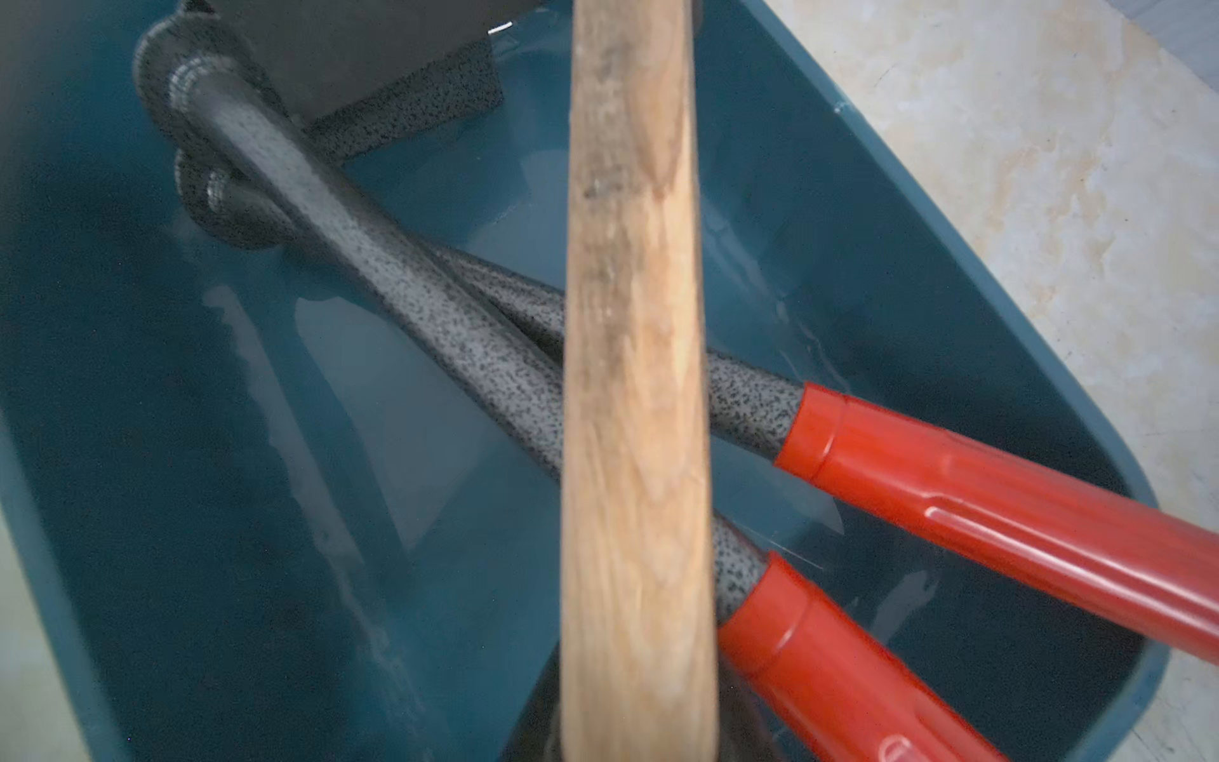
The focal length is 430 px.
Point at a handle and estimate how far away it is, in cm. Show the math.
Pixel: (1051, 530)
Opposite edges: (994, 569), (1036, 464)
Size in pixels = √((1036 - 994)² + (569 - 464)²) = 113 px
True size ≈ 2.5 cm
Distance from the camera = focal length · true size / size in pixels = 430 · 2.5 / 113 = 9.5 cm
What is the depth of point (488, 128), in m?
0.21
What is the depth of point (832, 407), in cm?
10.9
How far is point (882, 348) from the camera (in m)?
0.17
